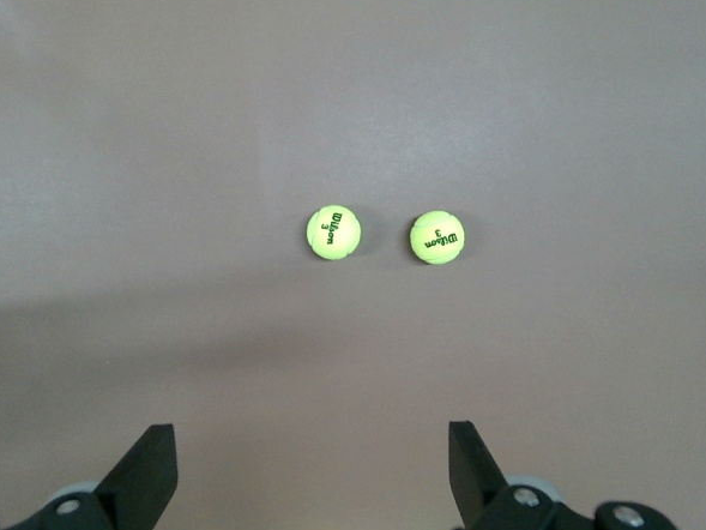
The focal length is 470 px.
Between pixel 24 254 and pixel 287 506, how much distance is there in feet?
1.684

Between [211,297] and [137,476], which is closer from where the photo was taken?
[137,476]

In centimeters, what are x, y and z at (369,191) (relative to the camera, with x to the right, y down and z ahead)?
(2.2, -9.9, 62.2)

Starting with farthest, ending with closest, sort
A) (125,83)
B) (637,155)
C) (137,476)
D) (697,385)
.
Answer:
(697,385) > (637,155) > (125,83) > (137,476)

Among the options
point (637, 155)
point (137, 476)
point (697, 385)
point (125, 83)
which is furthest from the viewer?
point (697, 385)

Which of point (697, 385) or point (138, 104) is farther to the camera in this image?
point (697, 385)

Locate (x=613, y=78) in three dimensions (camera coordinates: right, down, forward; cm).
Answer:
(34.3, -24.6, 61.3)

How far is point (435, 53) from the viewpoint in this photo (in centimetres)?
60.0

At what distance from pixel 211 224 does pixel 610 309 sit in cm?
56.8

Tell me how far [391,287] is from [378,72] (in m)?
0.284

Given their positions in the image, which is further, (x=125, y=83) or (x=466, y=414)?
(x=466, y=414)

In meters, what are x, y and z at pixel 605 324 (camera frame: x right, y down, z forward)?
(0.359, 0.084, 0.663)

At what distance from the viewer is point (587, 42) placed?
0.605m

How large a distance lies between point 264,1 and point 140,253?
0.366 meters

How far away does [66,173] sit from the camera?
1.972ft

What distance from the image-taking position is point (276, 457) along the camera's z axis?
2.201ft

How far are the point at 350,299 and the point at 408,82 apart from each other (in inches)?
11.73

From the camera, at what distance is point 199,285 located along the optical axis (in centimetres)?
63.0

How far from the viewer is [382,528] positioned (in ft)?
2.278

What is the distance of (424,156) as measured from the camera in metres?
0.619

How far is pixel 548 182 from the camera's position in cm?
63.0

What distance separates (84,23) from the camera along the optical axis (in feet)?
1.888

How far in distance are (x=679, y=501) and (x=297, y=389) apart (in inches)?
23.64
